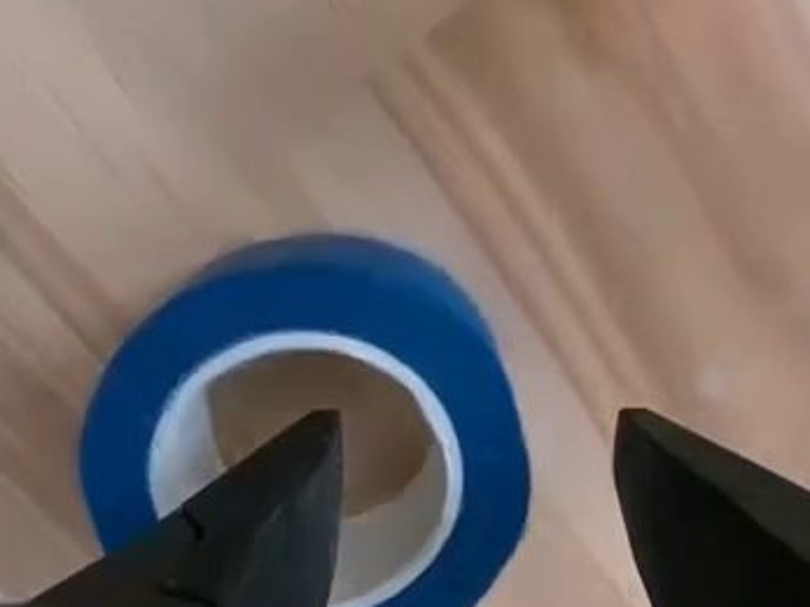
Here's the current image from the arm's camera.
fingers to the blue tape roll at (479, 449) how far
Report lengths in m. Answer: Looks like 0.006 meters.
